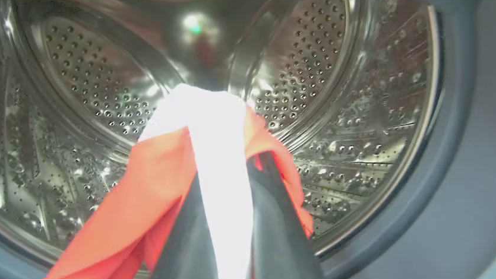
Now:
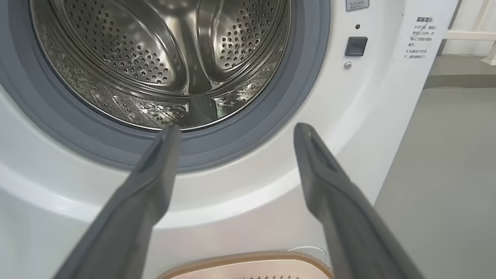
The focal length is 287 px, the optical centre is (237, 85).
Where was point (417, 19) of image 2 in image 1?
out of view
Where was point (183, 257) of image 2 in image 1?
out of view
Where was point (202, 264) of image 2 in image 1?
out of view
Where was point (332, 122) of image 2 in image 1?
out of view
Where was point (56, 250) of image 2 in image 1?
out of view
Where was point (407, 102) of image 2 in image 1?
out of view
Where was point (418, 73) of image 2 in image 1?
out of view
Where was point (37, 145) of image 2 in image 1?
out of view
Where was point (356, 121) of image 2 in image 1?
out of view
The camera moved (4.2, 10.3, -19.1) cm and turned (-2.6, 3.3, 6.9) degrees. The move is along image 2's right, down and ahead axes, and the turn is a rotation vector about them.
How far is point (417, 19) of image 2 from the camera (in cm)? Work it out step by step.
In image 1: out of view, so can't triangulate
Estimated depth ≈ 29.5 cm
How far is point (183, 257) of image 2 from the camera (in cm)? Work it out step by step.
In image 1: out of view, so can't triangulate
Estimated depth ≈ 40.8 cm
